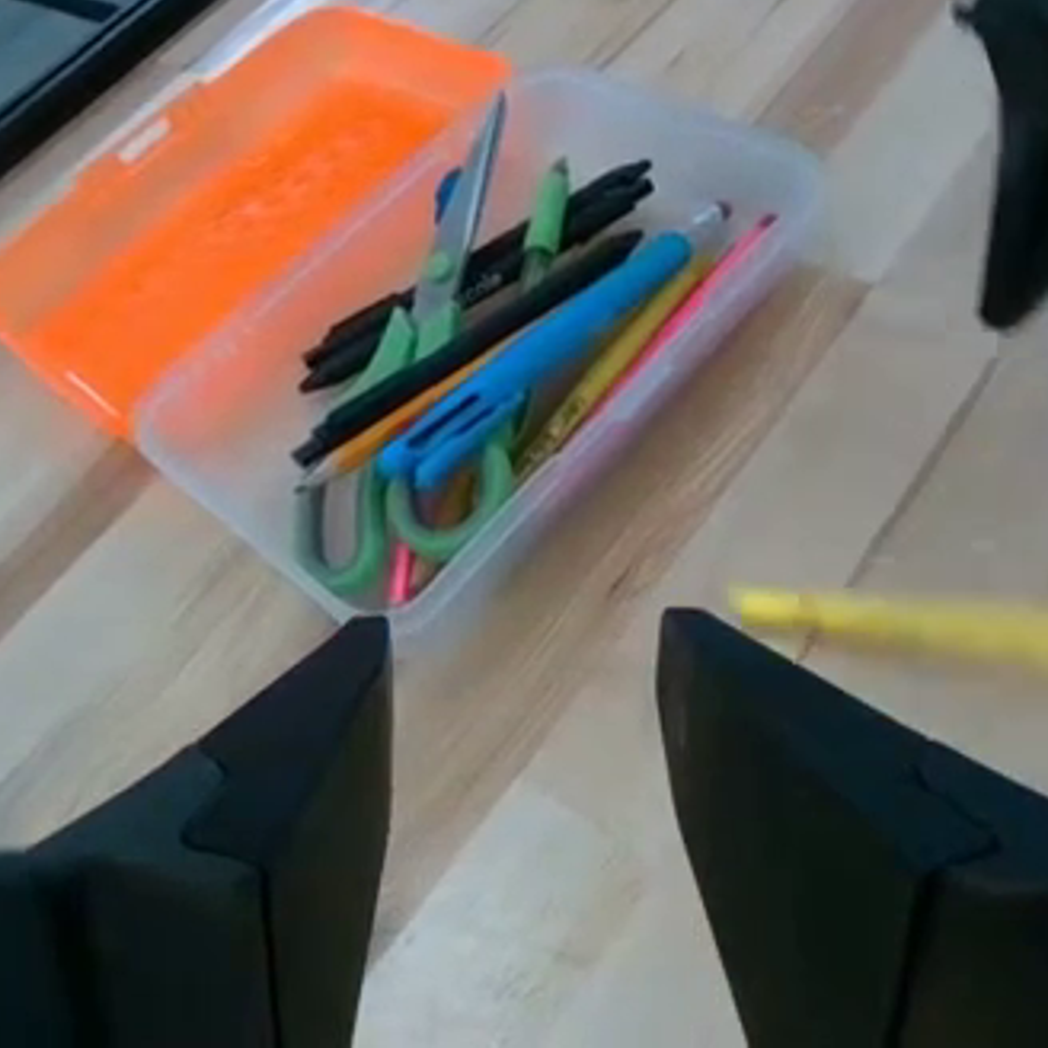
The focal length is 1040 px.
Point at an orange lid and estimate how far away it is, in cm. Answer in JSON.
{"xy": [218, 196], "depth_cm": 45.7}
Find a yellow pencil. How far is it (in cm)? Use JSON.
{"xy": [595, 388], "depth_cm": 33.1}
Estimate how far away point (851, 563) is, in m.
0.290
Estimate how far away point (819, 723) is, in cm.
7.8
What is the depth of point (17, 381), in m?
0.425
